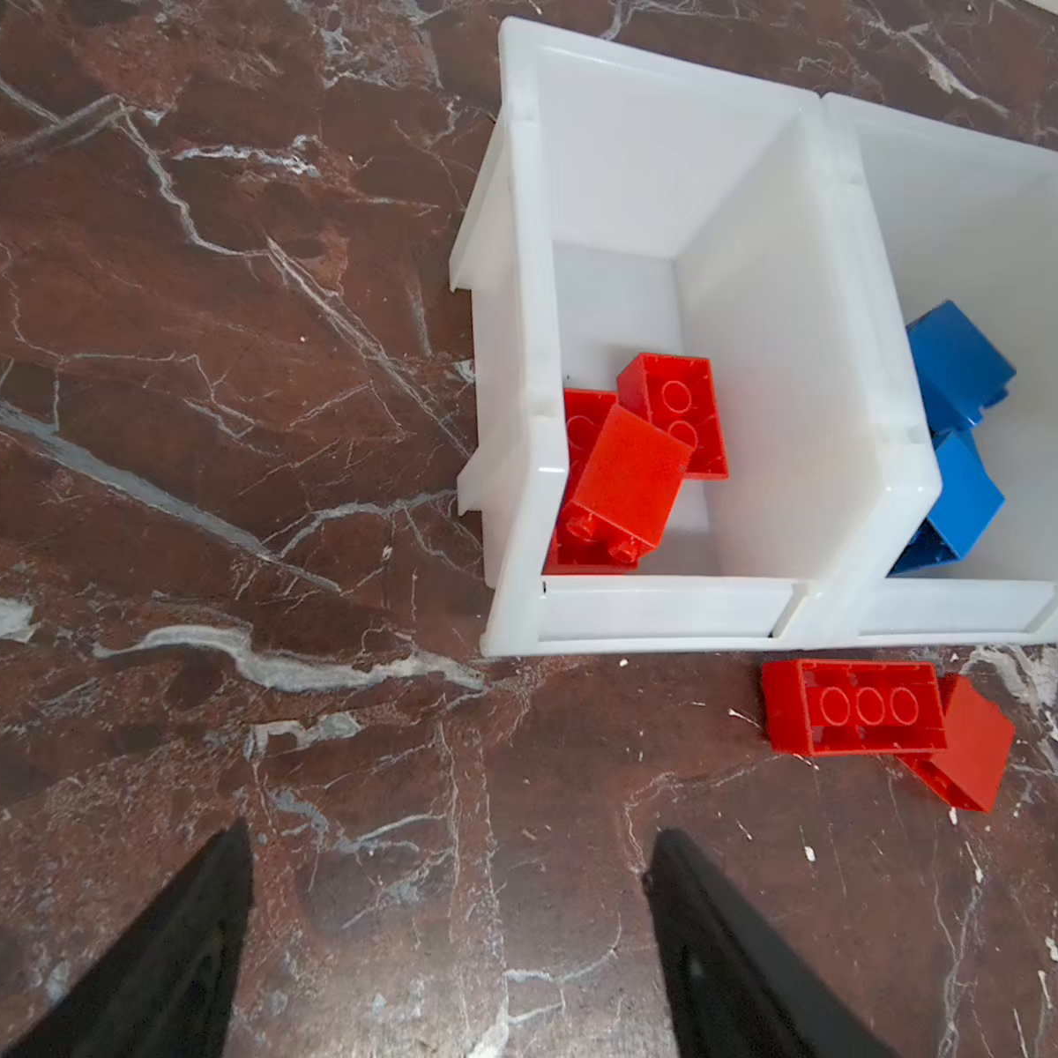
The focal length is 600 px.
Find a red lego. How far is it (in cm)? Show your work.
Pixel: (837, 707)
Opposite edges: (766, 709), (941, 702)
Size in pixels = sqrt((941 - 766)**2 + (709 - 702)**2) = 175 px
True size ~ 7.0 cm
Distance = focal length * true size / size in pixels = 600 * 7.0 / 175 = 24.0 cm
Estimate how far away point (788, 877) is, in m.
0.221
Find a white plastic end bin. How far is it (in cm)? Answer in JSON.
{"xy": [673, 222], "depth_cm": 25.5}
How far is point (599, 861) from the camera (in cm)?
20.7
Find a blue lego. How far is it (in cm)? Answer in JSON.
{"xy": [966, 376], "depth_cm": 24.2}
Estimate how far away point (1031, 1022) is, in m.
0.231
